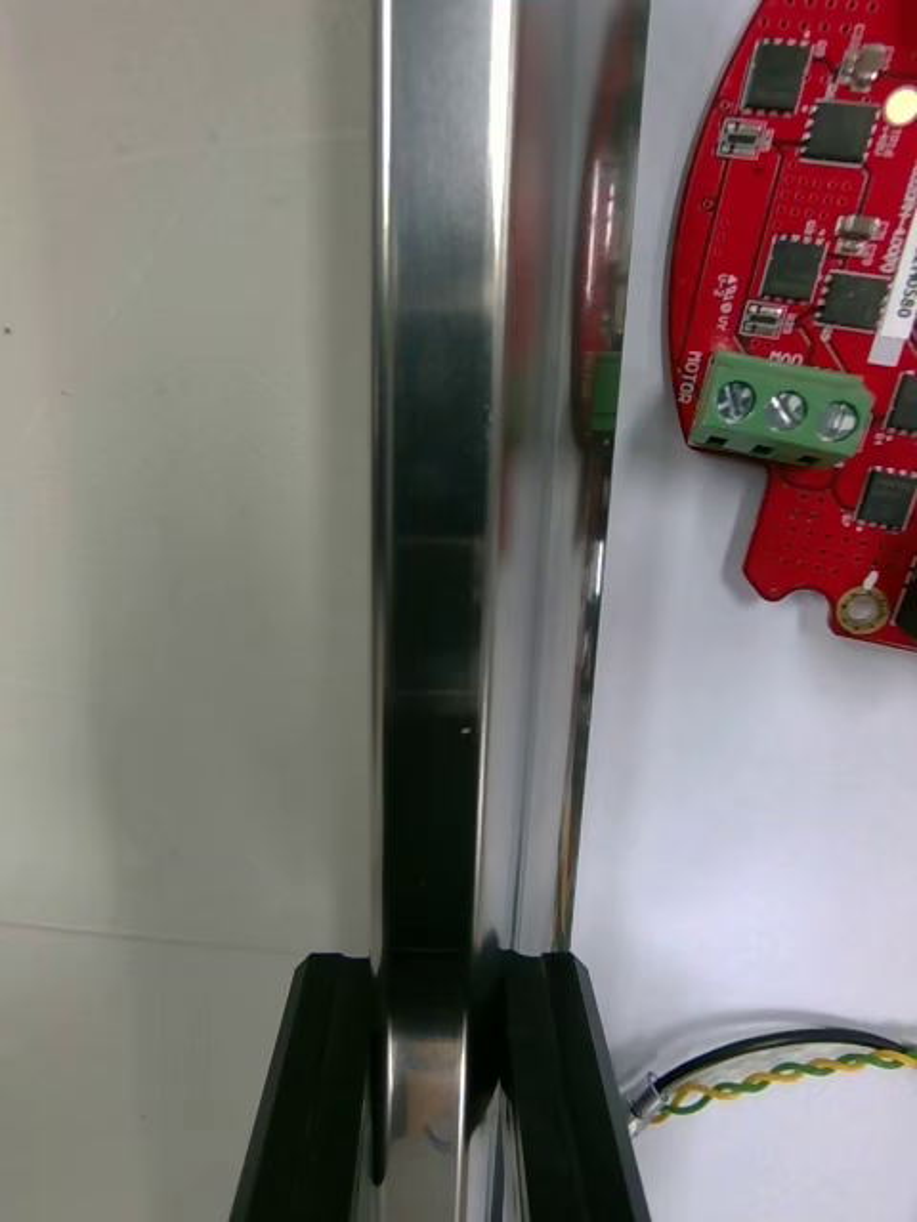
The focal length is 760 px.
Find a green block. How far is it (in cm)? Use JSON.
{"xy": [736, 405], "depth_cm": 8.2}
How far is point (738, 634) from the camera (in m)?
0.099
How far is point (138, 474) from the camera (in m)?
0.100
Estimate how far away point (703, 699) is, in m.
0.102
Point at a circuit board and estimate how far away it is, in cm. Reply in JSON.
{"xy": [793, 281], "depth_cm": 8.2}
